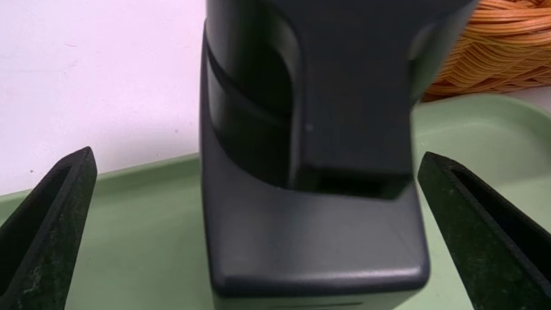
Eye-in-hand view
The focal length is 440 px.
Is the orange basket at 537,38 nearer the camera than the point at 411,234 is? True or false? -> False
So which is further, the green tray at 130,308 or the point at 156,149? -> The point at 156,149
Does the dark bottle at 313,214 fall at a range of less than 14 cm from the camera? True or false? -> True
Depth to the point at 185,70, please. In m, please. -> About 0.222 m
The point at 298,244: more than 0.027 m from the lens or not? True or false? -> True
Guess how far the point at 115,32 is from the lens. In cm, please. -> About 23.2 cm
